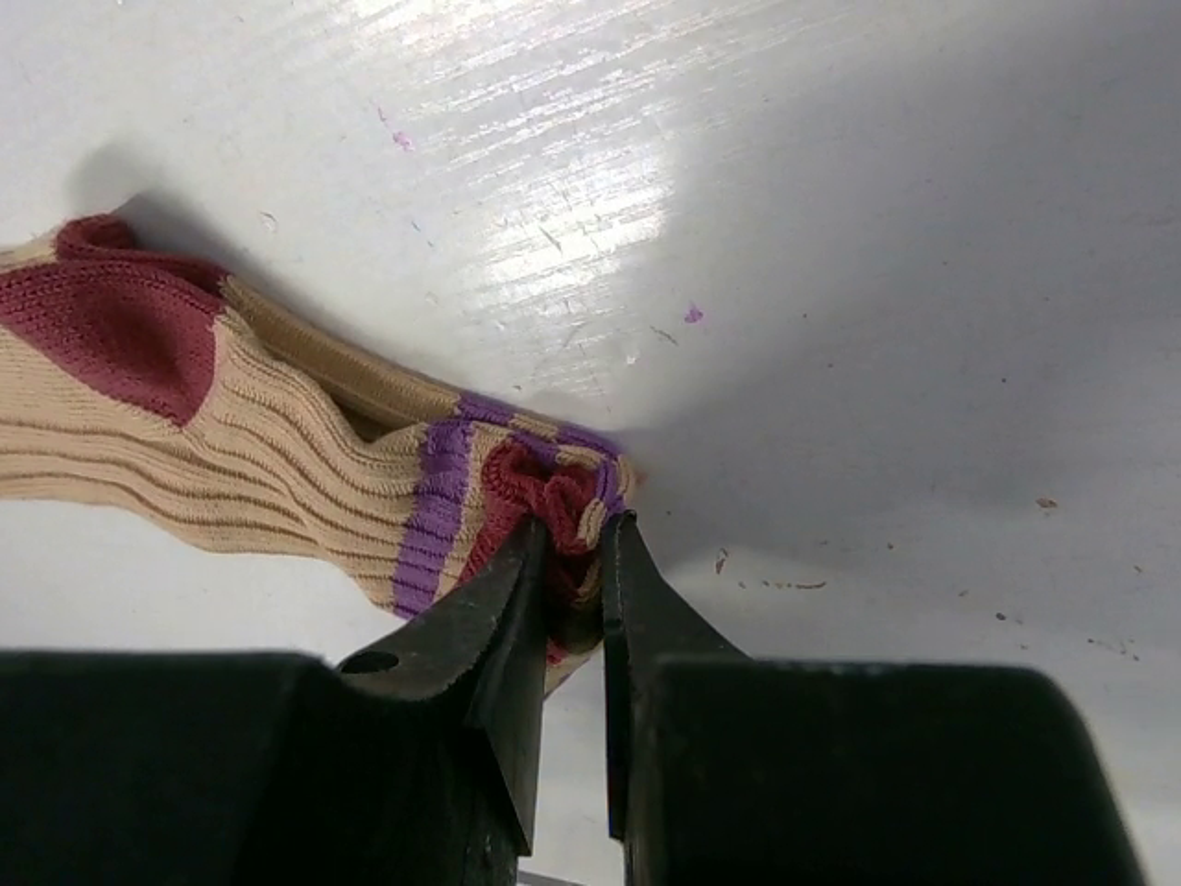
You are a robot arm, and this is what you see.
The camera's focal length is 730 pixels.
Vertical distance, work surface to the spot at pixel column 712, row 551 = 0 millimeters
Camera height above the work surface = 101 millimeters
